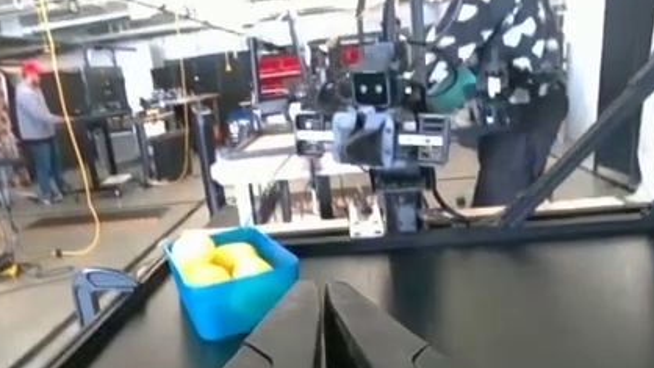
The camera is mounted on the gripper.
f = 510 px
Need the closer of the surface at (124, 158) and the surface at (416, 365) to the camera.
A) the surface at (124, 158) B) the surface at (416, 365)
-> B) the surface at (416, 365)
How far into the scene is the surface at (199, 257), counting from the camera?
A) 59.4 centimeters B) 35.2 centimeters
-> A) 59.4 centimeters
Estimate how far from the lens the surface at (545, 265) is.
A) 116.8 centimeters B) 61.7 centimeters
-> B) 61.7 centimeters
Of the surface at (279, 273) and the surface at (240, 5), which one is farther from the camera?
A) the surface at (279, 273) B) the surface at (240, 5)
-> B) the surface at (240, 5)
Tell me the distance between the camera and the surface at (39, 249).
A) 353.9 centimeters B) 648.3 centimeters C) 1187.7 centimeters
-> A) 353.9 centimeters
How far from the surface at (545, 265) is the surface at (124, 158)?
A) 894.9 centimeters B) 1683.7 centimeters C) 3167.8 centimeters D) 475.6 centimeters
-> D) 475.6 centimeters
